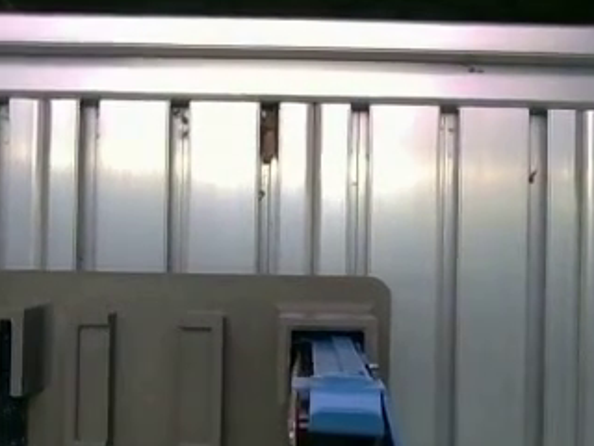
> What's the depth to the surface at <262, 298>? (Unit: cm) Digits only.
31
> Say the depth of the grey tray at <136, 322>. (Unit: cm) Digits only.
31
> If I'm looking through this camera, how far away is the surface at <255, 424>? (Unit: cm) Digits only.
31
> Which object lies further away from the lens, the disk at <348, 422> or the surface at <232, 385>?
surface at <232, 385>
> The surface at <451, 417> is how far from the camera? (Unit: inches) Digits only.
13
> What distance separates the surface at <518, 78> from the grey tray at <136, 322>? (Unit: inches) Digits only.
8
